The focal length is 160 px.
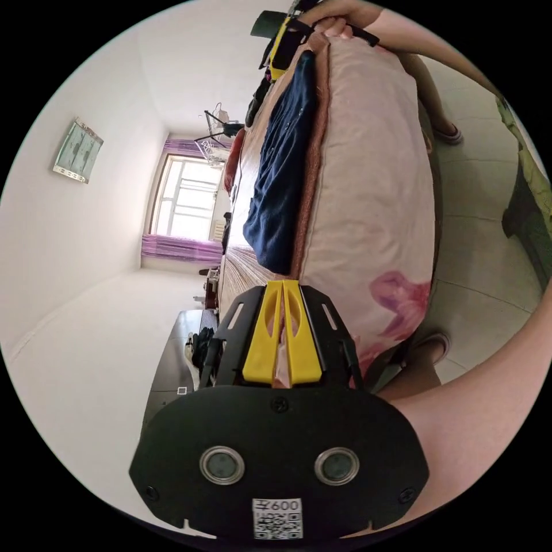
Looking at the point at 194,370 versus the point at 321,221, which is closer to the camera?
the point at 321,221

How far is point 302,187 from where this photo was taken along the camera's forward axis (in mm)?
255

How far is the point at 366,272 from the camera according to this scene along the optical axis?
8.25 inches

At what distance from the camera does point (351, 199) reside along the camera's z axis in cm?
20.0

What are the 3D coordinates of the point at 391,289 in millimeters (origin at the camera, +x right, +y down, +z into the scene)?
(165, 11, 204)

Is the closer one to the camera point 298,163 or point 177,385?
point 298,163

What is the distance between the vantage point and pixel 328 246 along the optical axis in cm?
22.7

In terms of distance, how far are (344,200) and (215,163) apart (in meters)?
6.25

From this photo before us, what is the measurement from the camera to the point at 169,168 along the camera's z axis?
4.29m

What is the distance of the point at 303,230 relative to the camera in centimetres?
25.3

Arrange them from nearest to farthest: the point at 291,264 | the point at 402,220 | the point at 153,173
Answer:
1. the point at 402,220
2. the point at 291,264
3. the point at 153,173

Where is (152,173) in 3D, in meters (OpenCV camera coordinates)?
(-4.381, -3.738, 3.830)

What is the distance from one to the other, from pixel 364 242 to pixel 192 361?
1.40 meters

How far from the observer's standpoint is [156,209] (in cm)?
453.7

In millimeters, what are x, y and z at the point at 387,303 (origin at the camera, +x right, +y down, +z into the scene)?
(158, 31, 205)

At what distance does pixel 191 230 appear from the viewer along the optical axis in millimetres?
5397

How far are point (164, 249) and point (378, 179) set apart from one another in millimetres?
6233

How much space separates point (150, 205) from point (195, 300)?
164.36 inches

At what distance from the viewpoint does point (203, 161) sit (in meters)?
4.68

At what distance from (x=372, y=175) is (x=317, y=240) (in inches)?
5.08

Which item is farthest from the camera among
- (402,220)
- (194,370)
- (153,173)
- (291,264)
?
(153,173)

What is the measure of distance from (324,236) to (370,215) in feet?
0.24
